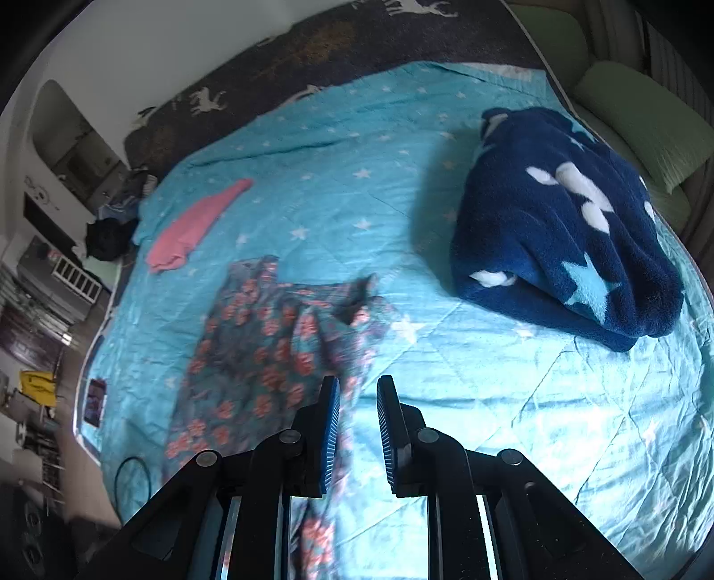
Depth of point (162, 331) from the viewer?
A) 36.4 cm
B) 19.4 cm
A

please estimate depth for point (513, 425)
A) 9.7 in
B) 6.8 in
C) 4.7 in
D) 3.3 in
B

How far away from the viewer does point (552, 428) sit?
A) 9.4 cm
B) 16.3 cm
B

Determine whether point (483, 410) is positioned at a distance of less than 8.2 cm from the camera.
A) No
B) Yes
A

